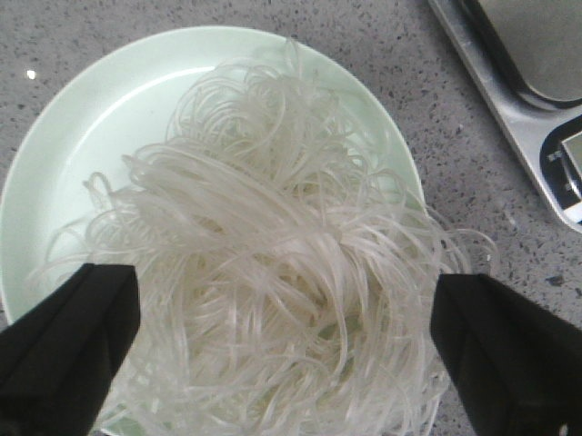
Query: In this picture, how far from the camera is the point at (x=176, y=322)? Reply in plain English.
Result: It's roughly 0.155 meters from the lens.
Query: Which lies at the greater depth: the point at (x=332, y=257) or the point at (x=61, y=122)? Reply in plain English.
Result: The point at (x=61, y=122), it's more distant.
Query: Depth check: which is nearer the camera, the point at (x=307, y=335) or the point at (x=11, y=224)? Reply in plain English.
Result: The point at (x=307, y=335), I think.
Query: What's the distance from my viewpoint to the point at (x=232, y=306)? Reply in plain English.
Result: Roughly 0.153 meters from the viewpoint.
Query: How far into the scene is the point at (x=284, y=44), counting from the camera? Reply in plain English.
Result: Depth: 0.206 meters.
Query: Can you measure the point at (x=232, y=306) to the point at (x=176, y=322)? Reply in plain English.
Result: My estimate is 0.021 meters.
